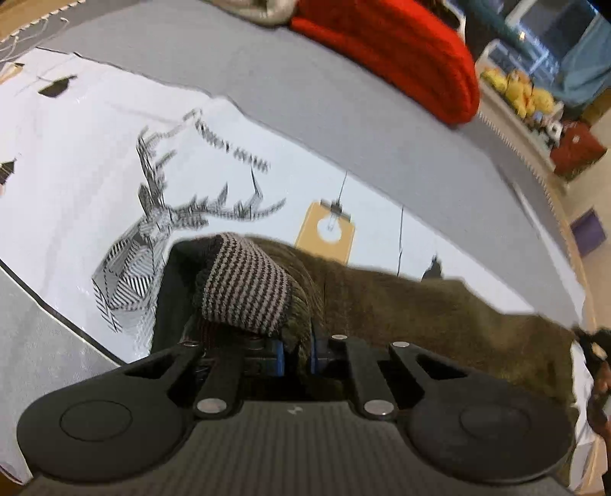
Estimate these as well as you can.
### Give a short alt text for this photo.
Gripper holding brown garment over a bed

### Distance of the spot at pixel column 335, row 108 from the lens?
435 millimetres

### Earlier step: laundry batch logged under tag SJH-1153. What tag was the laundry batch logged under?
SJH-1153

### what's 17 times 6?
102

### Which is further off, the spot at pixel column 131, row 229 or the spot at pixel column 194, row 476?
The spot at pixel column 131, row 229

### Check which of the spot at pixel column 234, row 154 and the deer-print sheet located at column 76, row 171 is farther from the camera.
The spot at pixel column 234, row 154

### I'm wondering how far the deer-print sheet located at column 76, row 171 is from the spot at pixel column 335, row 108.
397 millimetres

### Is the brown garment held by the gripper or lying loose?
Held by the gripper

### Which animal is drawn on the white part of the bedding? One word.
Deer

